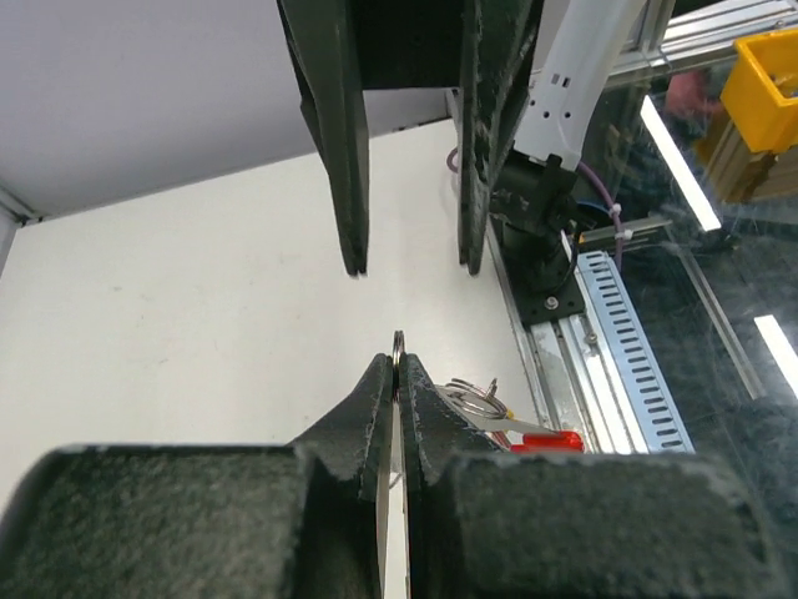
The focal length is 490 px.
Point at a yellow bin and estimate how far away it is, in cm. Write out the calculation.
Location: (761, 100)
Edges: (759, 35), (759, 151)
Size in pixels = 151 - 35 = 116 px
Physical size ≈ 13.1 cm
Depth = focal length * physical size / size in pixels = 490 * 13.1 / 116 = 55.3 cm
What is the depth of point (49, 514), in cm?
3.2
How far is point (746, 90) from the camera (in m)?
0.563
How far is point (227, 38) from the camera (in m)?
0.603
